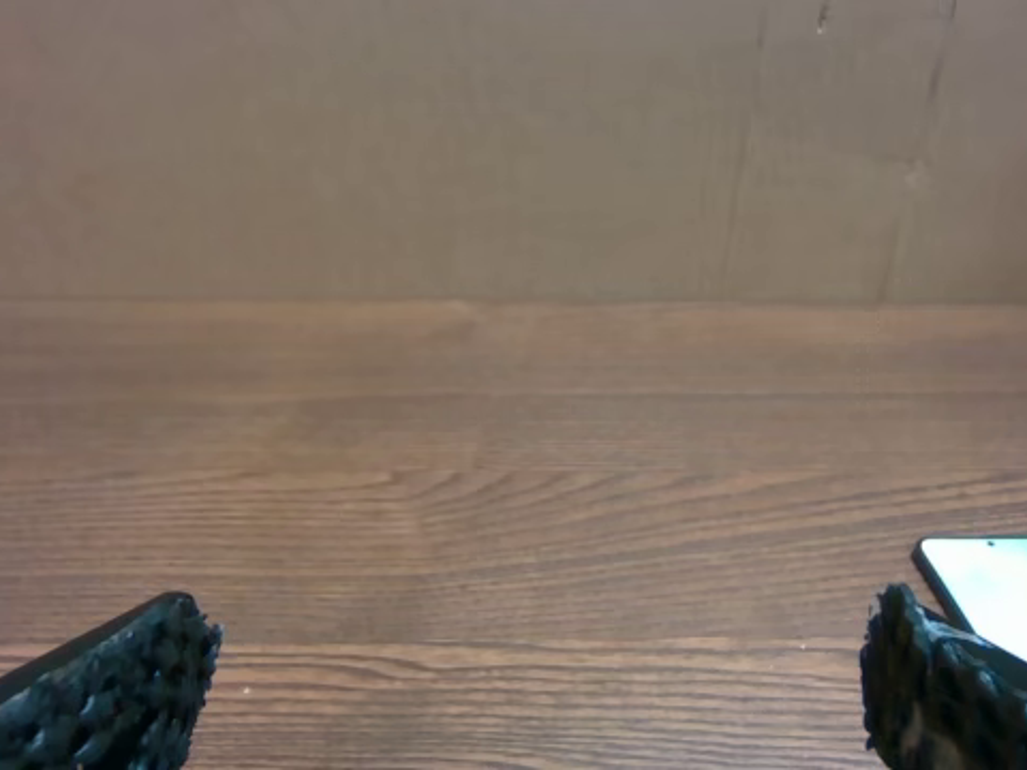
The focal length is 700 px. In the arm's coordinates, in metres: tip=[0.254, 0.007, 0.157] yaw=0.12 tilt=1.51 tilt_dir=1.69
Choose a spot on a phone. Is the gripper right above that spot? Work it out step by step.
Phone: at (1019, 589)
Where the gripper would land: below the picture
Offset right in the picture ~ 0.225 m
Offset up in the picture ~ 0.166 m
Picture right, in the arm's axes = (cos(yaw), sin(yaw)) = (cos(0.12), sin(0.12)) = (0.993, 0.120)
Picture up, in the arm's axes = (-sin(yaw), cos(yaw)) = (-0.120, 0.993)
Move = offset right * picture right + offset up * picture up = 0.225 * (0.993, 0.120) + 0.166 * (-0.120, 0.993) = (0.204, 0.192) m
Goal = tip + move = (0.254, 0.007) + (0.204, 0.192) = (0.458, 0.199) m
Distance to move = sqrt(0.204**2 + 0.192**2) = 0.280 m
Lined up (within 0.02 m)? 0.280 >= 0.02, so no
